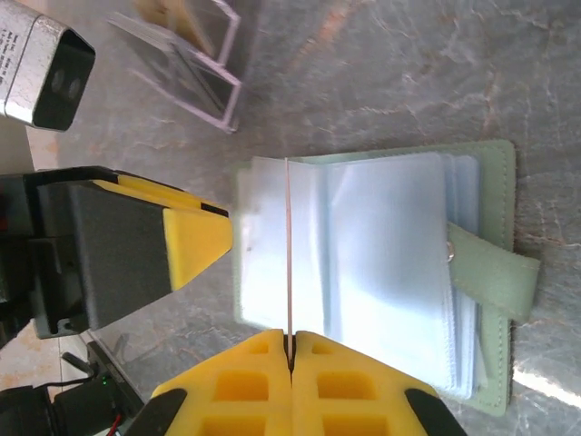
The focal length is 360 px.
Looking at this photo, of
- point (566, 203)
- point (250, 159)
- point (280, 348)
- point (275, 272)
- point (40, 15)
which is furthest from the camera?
point (250, 159)

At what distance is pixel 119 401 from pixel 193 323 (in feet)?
0.76

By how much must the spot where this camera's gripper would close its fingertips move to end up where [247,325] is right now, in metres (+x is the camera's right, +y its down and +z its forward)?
(-0.033, 0.042, 0.154)

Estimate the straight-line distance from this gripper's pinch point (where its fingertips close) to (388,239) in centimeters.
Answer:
7.0

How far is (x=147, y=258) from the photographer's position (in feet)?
0.46

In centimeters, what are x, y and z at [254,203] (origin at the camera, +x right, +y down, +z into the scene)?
(-2.5, -0.7, 22.2)

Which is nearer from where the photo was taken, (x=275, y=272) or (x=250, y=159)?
(x=275, y=272)

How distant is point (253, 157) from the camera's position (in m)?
0.22

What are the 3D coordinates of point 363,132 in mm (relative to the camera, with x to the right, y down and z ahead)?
(33, -39, 166)

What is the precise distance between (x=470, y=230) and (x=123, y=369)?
1.518 feet

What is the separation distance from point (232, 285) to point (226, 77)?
14.0 centimetres

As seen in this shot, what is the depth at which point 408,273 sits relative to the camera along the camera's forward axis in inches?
5.56

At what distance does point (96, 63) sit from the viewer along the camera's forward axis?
399mm

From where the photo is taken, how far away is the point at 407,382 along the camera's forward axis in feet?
0.21

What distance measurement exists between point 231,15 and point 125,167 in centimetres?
23.2

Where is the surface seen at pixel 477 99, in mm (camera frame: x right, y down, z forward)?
(68, -43, 131)

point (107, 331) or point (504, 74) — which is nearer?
point (504, 74)

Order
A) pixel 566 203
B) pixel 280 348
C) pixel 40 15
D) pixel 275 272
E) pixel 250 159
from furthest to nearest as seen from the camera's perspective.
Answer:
1. pixel 250 159
2. pixel 275 272
3. pixel 40 15
4. pixel 566 203
5. pixel 280 348

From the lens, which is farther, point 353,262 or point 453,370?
point 353,262

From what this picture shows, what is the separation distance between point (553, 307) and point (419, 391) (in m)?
0.09

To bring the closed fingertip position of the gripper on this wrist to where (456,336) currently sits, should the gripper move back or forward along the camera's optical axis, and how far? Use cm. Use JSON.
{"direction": "forward", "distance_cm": 4.2}

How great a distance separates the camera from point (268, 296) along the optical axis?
0.21 meters

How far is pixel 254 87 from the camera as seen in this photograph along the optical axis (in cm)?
21.6

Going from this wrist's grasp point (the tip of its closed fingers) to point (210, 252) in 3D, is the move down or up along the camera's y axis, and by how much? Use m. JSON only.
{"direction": "up", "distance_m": 0.019}

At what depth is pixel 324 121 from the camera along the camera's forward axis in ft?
0.60

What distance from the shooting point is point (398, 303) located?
0.15 metres

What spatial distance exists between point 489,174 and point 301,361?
0.10m
